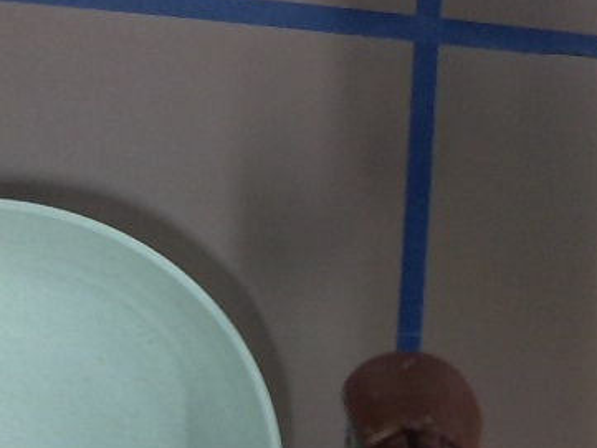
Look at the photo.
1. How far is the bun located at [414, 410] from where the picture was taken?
14 cm.
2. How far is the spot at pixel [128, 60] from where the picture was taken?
27 cm.
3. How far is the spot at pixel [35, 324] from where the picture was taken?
27 cm.
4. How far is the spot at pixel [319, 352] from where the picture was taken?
29 cm.
